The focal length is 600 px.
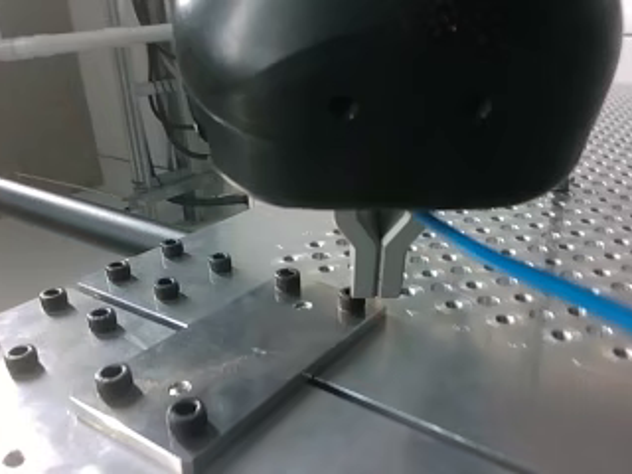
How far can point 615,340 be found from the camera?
0.20 m

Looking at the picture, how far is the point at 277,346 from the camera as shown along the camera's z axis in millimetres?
195

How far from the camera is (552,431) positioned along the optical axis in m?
0.16

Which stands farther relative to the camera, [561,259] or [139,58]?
[139,58]

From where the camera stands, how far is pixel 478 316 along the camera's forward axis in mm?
219

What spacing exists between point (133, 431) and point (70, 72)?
2637 mm

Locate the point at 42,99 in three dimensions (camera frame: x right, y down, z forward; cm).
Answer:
(-108.7, -54.5, 244.9)

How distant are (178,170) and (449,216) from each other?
193.8 centimetres

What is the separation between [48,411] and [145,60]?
6.635ft

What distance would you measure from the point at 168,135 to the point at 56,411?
200.8 centimetres

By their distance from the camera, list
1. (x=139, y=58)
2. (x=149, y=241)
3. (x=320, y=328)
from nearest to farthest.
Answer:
(x=320, y=328) → (x=149, y=241) → (x=139, y=58)

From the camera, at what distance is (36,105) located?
2436 millimetres

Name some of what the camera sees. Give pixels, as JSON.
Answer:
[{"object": "blue cable", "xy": [599, 309]}]

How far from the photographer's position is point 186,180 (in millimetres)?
2141

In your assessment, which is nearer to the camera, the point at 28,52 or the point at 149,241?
the point at 149,241

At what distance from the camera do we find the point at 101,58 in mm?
2399

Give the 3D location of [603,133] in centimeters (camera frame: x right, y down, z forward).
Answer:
(23.6, -8.5, 49.1)

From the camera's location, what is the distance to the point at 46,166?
2.51 m
